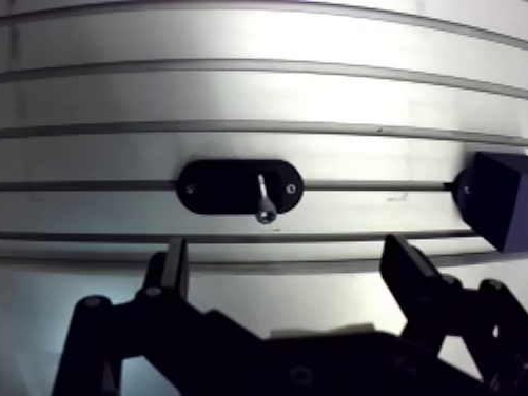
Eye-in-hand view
Sorting the silvery bolt at (265, 200) and the dark blue cube at (512, 200) by pixel x in descending order, which comes first, the silvery bolt at (265, 200) or the dark blue cube at (512, 200)?
the dark blue cube
Someone meant to say 'the left one' of the dark blue cube at (512, 200) and the silvery bolt at (265, 200), as the camera sees them, but said 'the right one' by mistake. Which did they intend, the dark blue cube at (512, 200) or the silvery bolt at (265, 200)?
the silvery bolt
